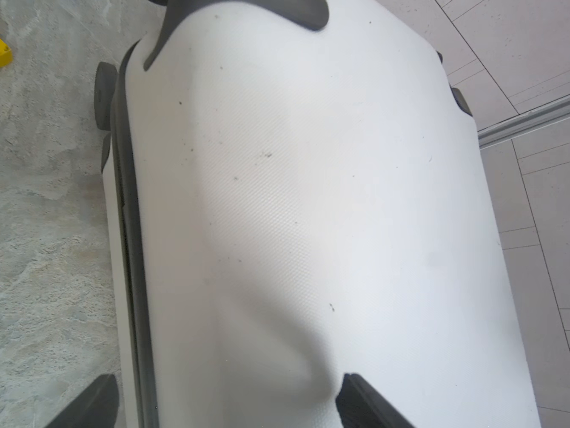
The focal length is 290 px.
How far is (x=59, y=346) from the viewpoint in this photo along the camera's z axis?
203 mm

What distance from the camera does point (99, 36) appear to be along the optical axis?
28.0cm

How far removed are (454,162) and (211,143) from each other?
210 millimetres

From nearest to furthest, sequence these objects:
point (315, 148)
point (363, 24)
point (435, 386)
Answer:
point (315, 148)
point (435, 386)
point (363, 24)

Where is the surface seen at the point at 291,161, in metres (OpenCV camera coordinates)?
(0.001, -0.019, 0.112)

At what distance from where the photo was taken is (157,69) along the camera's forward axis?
0.11 m

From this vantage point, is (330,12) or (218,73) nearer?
(218,73)

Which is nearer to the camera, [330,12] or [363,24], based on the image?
[330,12]

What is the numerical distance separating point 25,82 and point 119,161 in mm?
203

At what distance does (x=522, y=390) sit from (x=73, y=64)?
18.20 inches

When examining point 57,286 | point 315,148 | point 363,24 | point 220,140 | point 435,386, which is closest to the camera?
point 220,140

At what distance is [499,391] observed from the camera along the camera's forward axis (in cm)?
20.9

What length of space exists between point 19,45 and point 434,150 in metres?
0.36

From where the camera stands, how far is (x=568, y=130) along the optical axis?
28.29 inches

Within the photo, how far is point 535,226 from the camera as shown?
2.361 ft

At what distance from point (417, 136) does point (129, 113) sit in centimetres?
17.5

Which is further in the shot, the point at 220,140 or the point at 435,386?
the point at 435,386

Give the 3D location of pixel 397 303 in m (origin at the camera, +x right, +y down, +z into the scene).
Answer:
(0.050, 0.039, 0.144)

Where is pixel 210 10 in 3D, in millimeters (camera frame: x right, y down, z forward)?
(-30, -75, 109)

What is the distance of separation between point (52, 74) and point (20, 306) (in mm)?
201

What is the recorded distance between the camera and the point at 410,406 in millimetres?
138

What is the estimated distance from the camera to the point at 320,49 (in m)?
0.14

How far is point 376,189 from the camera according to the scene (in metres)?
0.15
